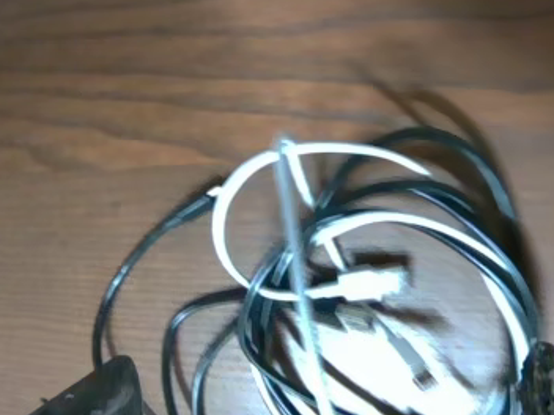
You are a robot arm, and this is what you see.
Can you measure the surface at (x=14, y=371) to the surface at (x=65, y=291)? Use a full sentence. Answer: The surface at (x=65, y=291) lies at a distance from the surface at (x=14, y=371) of about 2.4 inches.
Under 3 inches from the camera, the surface at (x=380, y=338)? (Y/N) Answer: N
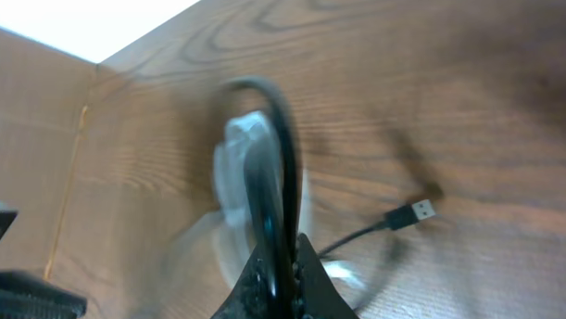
Can you measure the black USB plug at (x=425, y=211) to the surface at (x=411, y=214)? Use a full sentence. Answer: The surface at (x=411, y=214) lies at a distance from the black USB plug at (x=425, y=211) of about 0.4 inches.
Under 20 inches from the camera, the black USB plug at (x=425, y=211)? (Y/N) Answer: Y
